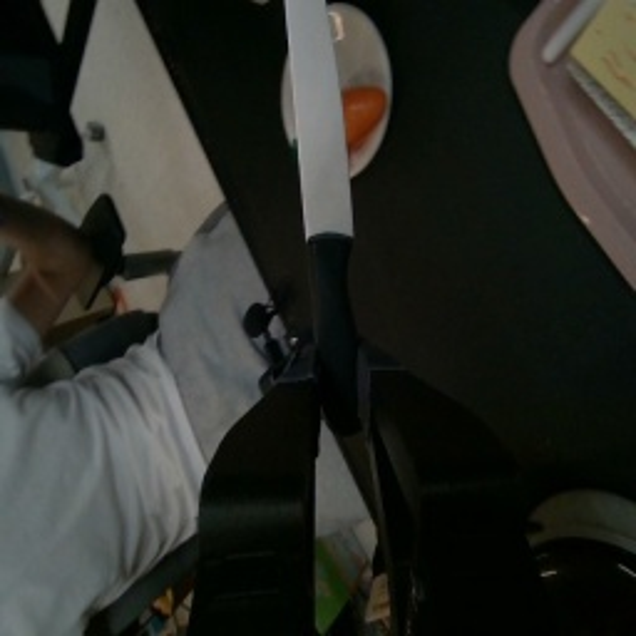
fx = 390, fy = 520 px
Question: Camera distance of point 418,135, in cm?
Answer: Close to 29.2 cm.

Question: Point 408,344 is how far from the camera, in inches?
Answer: That's 13.0 in.

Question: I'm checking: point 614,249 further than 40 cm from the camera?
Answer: no

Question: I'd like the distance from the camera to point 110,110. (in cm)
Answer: The camera is 159.1 cm from point 110,110.

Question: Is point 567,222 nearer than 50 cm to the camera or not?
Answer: yes

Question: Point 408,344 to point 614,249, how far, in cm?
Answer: The distance is about 14.9 cm.

